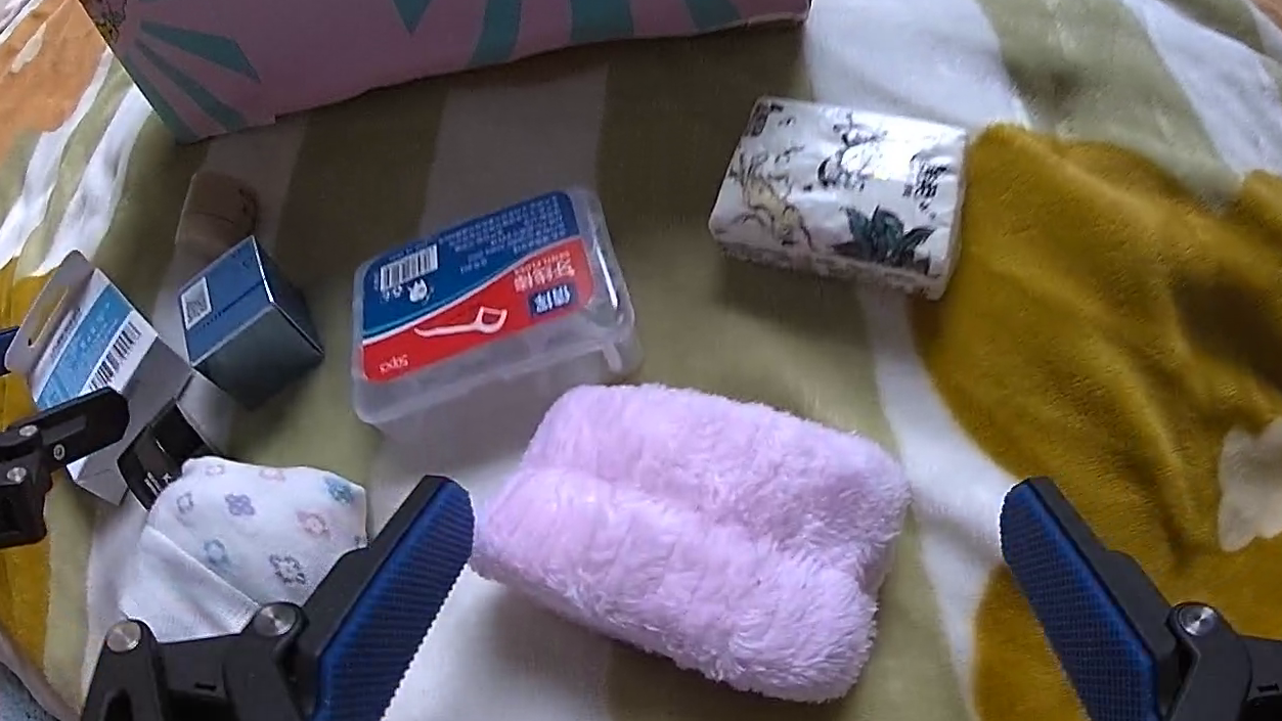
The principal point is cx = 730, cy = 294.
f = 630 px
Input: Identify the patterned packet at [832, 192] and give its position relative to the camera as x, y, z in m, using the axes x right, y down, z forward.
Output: (0.025, -0.029, 0.155)
